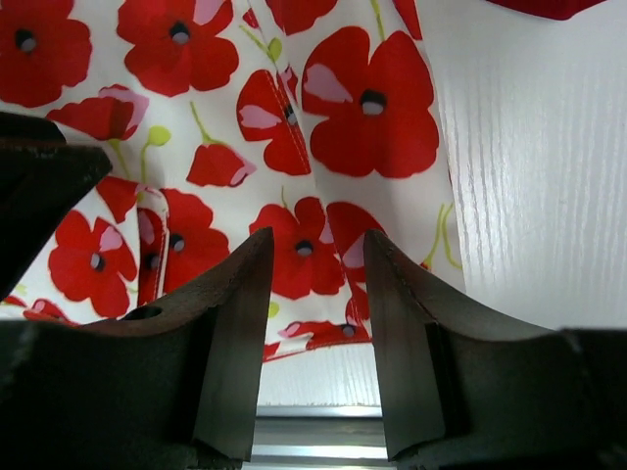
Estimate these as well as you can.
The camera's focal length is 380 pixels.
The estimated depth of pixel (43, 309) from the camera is twenty-two centimetres.
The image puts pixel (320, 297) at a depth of twenty centimetres.
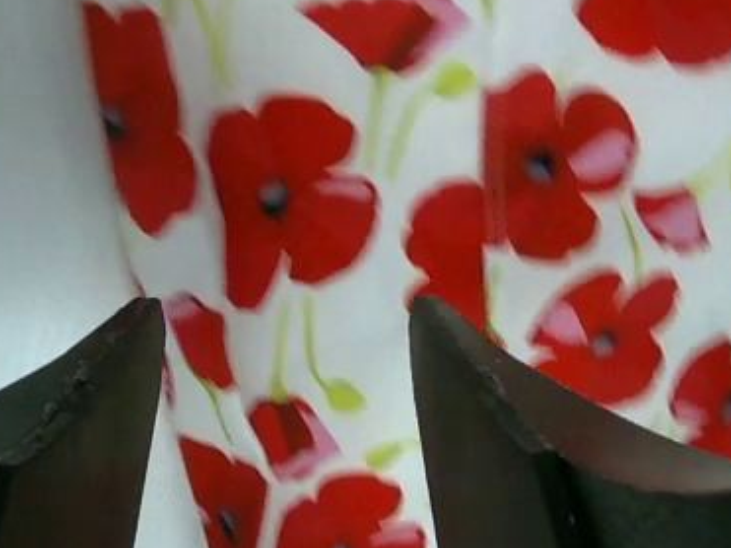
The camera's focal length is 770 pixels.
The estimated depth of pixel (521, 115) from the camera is twenty-four centimetres.
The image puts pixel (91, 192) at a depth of twenty-one centimetres.
